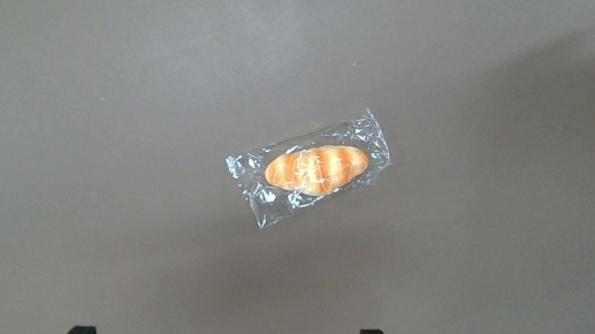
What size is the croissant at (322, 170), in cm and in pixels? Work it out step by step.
Real size: about 13.2 cm
Edge pixels: (268, 181), (368, 161)
Apparent size = sqrt((368 - 268)^2 + (181 - 161)^2) = 102 px
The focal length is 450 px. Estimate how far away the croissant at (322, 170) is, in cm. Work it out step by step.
Depth = focal length * real size / apparent size = 450 * 13.2 / 102 = 58.2 cm
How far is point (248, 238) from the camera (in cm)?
61.3
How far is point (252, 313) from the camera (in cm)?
62.5
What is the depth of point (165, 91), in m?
0.591
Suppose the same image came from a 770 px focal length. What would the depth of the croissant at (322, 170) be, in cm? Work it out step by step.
Depth = focal length * real size / apparent size = 770 * 13.2 / 102 = 99.6 cm
